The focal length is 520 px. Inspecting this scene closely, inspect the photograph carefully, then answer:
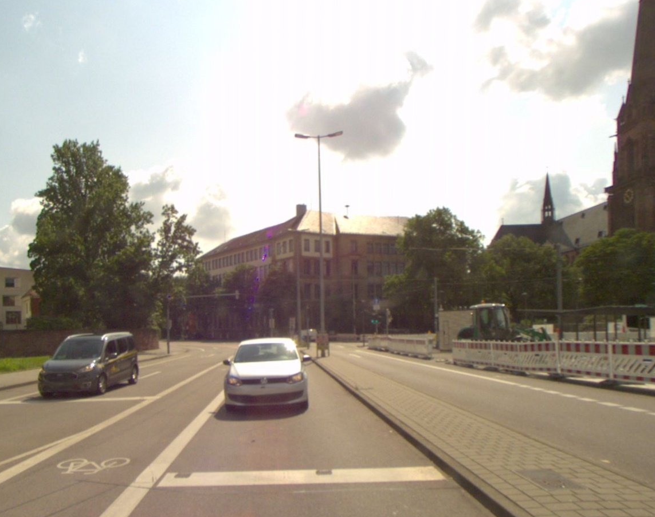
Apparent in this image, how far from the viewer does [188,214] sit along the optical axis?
54577mm

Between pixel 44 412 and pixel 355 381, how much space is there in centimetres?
843

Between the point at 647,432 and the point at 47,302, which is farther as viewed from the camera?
the point at 47,302

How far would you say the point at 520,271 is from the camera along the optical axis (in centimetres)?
8478

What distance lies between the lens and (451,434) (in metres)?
7.51

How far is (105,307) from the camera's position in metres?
46.8

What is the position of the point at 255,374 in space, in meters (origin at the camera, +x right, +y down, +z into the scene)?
(-1.51, 2.35, 10.28)

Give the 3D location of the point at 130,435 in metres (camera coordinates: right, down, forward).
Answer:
(-3.42, 3.02, 8.26)

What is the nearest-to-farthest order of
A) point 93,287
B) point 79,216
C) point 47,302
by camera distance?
1. point 93,287
2. point 79,216
3. point 47,302

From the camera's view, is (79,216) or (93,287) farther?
(79,216)

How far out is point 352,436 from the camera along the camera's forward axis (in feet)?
25.8

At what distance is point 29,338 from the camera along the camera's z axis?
37.5 meters

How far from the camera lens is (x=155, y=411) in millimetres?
10924

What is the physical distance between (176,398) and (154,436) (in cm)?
535

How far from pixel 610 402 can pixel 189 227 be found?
4822 centimetres

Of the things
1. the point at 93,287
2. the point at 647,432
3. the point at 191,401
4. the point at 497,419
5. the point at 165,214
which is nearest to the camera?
the point at 647,432

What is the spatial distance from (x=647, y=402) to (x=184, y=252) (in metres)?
44.4

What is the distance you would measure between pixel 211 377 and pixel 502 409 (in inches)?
466

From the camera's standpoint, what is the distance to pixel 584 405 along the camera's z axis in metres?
11.7

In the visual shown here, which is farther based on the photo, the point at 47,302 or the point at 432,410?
the point at 47,302

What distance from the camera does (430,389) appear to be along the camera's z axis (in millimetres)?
14221

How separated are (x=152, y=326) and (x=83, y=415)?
46.5 meters

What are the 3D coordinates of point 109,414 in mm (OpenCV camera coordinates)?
(-4886, 3443, 10671)
